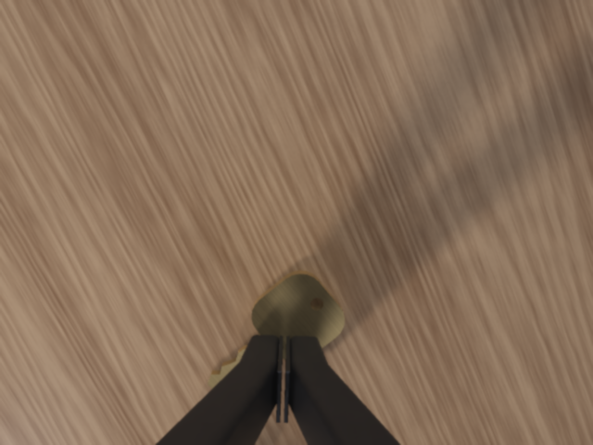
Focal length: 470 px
Which side would I find point x=210, y=371 on relative to my fingers, left or right?
a. right b. left
Answer: b.
To aim straight at the key, how far up or down in the end effector's frame should the gripper travel, in cm?
Answer: 1.4 cm up.
How far does the TCP still need to travel forward to reach the level of point x=520, y=410, in cm?
Answer: 0.7 cm.
what in-plane offset gets the end effector aligned with point x=495, y=433 in the wrist cam view
a. 7.1 cm to the left, 3.1 cm down b. 7.1 cm to the left, 3.1 cm up c. 7.1 cm to the right, 3.1 cm down d. 7.1 cm to the right, 3.1 cm up
Answer: c.
From the wrist camera's point of view, how high or low is point x=210, y=371 relative to the gripper's aim, in cm?
Answer: 0.7 cm down.
What's the horizontal offset of point x=520, y=410 from the tool tip in this view?
a. 7.9 cm to the left b. 7.9 cm to the right
Answer: b.
Determine the axial distance between the fingertips and point x=495, y=433. I need it in cm.
Answer: 0.7 cm.
